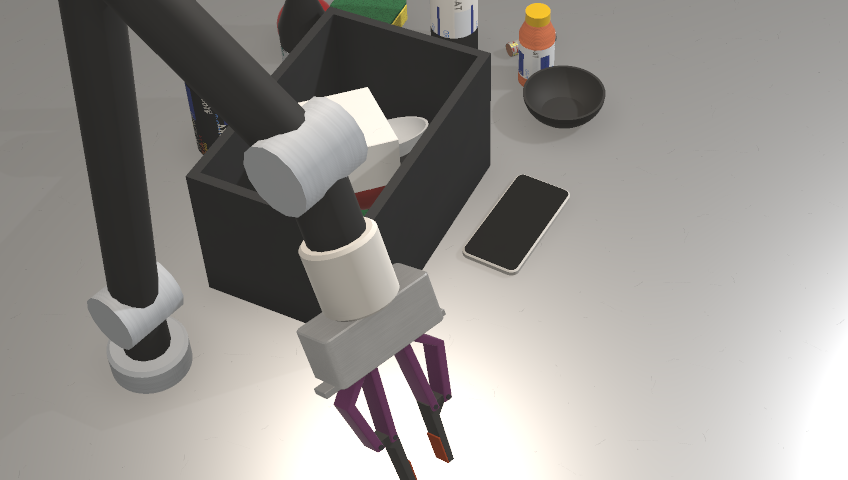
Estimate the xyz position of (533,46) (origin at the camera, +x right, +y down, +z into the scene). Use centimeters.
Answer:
(13.1, -23.2, 169.9)

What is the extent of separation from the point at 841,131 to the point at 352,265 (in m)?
0.83

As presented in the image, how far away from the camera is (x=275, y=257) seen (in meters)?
1.45

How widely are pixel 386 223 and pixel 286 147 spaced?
381mm

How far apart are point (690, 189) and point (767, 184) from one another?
89 mm

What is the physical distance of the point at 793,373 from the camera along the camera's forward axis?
4.731ft

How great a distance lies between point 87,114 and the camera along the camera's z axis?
115.7cm

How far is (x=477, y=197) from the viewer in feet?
5.33

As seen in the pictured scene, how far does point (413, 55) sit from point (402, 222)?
0.23 metres

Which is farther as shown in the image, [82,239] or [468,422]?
[82,239]

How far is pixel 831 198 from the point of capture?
5.275 feet

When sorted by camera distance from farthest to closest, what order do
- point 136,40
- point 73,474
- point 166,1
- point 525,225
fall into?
point 136,40 > point 525,225 > point 73,474 > point 166,1

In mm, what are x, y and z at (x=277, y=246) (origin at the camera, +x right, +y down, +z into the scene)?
(-148, 7, 1431)

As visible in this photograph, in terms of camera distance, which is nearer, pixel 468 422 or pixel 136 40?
pixel 468 422

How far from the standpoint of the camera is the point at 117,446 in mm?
1405

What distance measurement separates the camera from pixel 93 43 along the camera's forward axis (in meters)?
1.09

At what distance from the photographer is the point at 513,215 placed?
159.3cm
